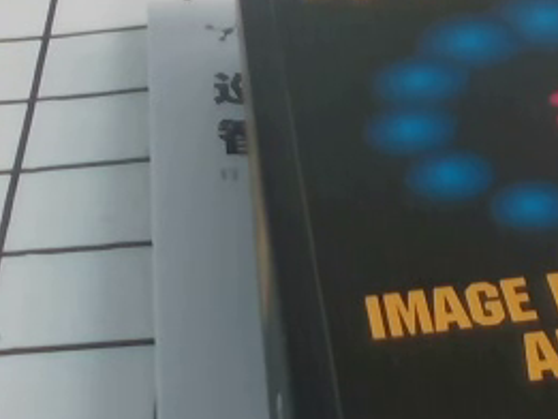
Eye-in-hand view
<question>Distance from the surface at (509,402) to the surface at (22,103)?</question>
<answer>About 26.1 centimeters apart.</answer>
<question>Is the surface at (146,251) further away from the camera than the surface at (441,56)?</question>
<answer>yes</answer>
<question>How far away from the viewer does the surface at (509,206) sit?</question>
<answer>Maybe 25.7 centimeters.</answer>
